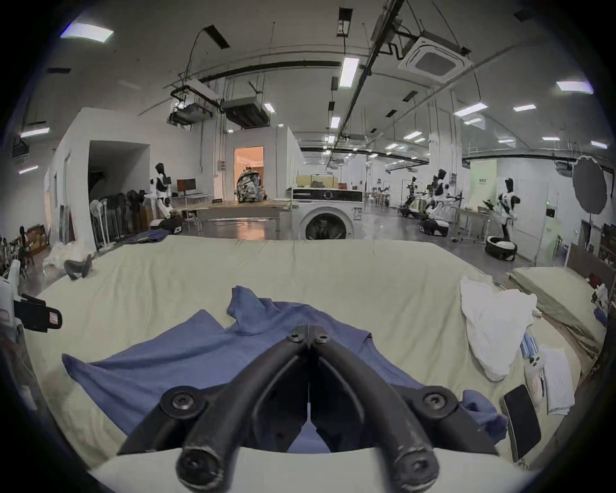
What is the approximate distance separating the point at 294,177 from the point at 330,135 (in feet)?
8.49

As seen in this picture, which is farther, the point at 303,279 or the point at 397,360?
the point at 303,279

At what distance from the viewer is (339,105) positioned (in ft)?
20.78

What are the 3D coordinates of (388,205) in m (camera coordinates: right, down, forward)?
(3.277, -1.678, 6.834)

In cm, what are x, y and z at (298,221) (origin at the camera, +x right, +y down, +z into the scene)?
(-7.6, -20.5, 150.7)

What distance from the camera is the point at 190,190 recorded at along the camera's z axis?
4.74 m

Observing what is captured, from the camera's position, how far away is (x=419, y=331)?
1.090ft

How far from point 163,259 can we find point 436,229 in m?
4.57

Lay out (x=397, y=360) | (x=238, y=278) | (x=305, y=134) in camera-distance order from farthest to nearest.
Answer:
(x=305, y=134) > (x=238, y=278) > (x=397, y=360)

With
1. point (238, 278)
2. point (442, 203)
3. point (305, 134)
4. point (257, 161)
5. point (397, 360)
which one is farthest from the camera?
point (305, 134)

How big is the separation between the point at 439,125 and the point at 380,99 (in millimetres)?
2927

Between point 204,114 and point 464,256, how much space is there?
24.808 feet

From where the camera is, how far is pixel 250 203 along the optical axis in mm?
1338

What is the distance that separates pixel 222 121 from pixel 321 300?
282.96 inches

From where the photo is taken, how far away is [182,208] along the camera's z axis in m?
1.27

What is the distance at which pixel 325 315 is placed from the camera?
0.39m

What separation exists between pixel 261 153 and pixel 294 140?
1.71 metres

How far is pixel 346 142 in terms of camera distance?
6.97 m

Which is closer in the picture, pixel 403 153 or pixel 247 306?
pixel 247 306

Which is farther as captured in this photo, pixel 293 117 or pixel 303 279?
pixel 293 117

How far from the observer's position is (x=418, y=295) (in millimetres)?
461

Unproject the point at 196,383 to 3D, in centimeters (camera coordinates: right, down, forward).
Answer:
(-18.7, 22.9, 21.1)

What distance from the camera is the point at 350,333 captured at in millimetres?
333
